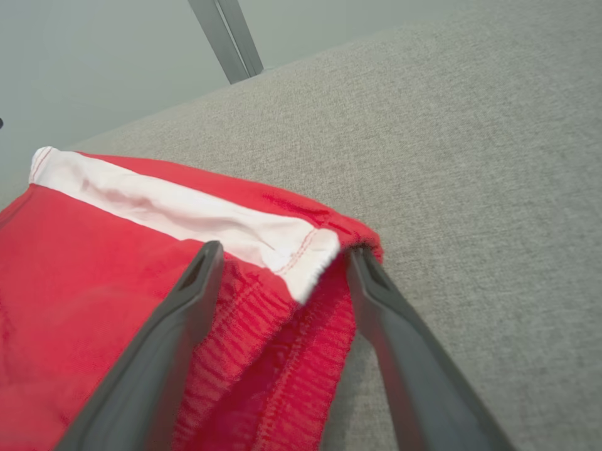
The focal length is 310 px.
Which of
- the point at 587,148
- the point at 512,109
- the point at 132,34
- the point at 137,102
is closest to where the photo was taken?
the point at 587,148

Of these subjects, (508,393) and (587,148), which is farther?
(587,148)

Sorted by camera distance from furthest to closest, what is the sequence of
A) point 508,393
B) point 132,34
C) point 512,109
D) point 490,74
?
point 132,34 → point 490,74 → point 512,109 → point 508,393

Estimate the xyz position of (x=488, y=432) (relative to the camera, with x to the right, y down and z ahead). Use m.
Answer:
(0.032, 0.035, 0.054)

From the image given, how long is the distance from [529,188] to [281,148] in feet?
0.398

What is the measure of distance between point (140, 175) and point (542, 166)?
0.206m

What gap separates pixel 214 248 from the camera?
0.319ft

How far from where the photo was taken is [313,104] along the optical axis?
208 millimetres

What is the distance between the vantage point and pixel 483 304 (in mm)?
107

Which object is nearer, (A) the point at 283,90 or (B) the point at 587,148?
(B) the point at 587,148

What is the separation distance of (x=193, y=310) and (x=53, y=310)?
12.7 centimetres

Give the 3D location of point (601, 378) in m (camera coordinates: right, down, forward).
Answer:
(0.083, 0.043, 0.089)

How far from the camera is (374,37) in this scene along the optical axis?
0.247m

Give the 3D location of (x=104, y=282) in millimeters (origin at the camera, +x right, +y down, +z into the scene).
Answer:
(-102, 30, 151)

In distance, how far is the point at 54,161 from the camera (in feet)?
0.775

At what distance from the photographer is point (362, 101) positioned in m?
0.194

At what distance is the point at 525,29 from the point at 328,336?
8.86 inches

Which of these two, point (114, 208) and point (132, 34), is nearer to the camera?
point (114, 208)

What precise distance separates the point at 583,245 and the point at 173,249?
16.2 centimetres

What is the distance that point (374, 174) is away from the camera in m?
0.153

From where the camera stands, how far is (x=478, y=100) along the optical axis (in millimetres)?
166

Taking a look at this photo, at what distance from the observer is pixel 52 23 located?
0.449m

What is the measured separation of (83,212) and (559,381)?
0.251 meters
